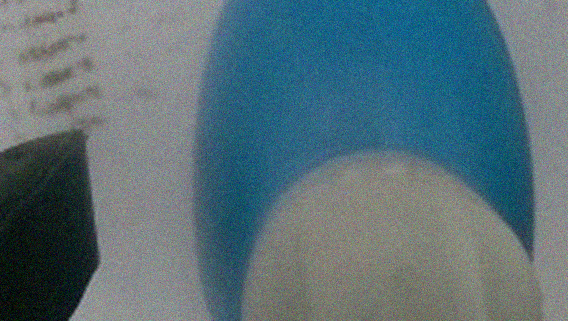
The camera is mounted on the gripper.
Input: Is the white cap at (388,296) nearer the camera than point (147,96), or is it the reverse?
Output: The white cap at (388,296)
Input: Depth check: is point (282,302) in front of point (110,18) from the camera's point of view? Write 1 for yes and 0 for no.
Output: 1
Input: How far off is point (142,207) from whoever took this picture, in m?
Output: 0.263 meters
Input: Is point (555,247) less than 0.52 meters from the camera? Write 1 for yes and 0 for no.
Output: 1
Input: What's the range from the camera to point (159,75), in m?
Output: 0.251 meters
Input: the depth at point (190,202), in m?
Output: 0.262 meters
